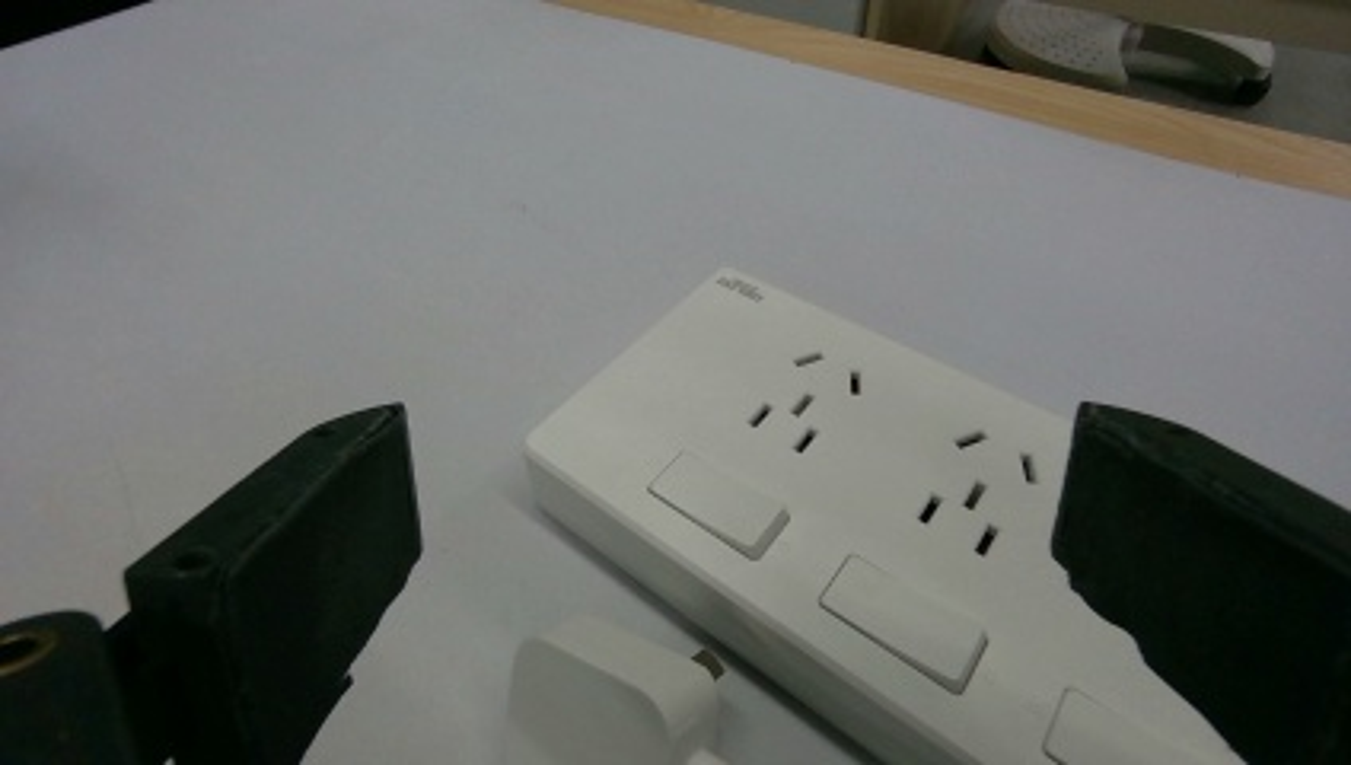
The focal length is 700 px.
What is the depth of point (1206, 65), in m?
1.49
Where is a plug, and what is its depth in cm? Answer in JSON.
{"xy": [613, 696], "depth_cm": 11.3}
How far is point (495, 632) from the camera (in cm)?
15.9
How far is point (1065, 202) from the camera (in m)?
0.26
